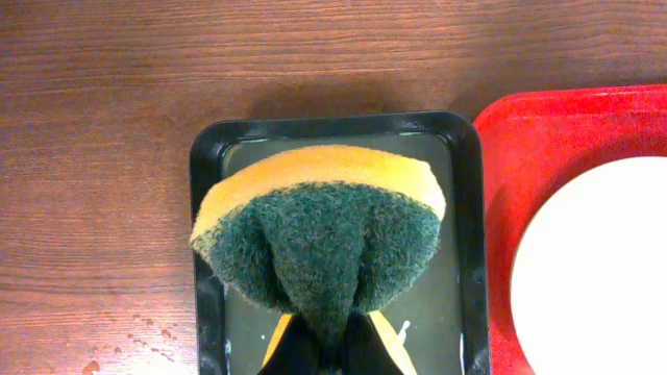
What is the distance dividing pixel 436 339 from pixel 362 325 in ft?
0.679

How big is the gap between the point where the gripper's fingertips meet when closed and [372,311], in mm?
16

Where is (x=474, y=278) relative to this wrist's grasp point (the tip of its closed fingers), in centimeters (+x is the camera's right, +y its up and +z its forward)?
(9.7, -2.8, 13.5)

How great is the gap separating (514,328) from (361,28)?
0.255m

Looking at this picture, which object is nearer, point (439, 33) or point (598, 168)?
point (598, 168)

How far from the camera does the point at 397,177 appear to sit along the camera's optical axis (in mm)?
69

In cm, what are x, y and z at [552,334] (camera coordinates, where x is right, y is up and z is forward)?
(15.8, -10.6, 24.2)

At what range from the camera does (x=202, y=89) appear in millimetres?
267

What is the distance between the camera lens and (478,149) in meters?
0.216

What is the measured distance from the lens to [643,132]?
0.817 ft

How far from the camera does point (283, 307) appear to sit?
80mm

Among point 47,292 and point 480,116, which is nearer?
point 480,116

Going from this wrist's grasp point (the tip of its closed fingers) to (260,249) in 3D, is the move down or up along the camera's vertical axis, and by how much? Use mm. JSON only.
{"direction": "up", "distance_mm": 20}

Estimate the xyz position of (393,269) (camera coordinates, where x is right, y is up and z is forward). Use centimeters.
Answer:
(1.3, -1.8, 7.6)

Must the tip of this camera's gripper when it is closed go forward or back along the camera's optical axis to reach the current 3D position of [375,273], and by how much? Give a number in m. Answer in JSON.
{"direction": "back", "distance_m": 0.019}

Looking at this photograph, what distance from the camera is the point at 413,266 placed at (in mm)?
76

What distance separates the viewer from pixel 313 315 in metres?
0.075

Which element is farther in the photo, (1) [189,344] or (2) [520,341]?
(1) [189,344]

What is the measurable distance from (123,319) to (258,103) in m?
0.199

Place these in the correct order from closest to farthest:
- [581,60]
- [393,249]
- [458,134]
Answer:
[393,249], [458,134], [581,60]

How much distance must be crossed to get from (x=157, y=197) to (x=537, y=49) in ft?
1.038

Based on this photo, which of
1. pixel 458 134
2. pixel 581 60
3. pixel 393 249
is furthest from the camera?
pixel 581 60

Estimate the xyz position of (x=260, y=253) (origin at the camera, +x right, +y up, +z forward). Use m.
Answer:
(-0.016, -0.014, 0.074)

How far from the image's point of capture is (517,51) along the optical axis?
0.258 metres

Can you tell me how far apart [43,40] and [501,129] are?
14.70 inches

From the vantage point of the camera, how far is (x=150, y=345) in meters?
0.261

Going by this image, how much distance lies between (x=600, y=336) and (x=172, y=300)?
1.048 feet
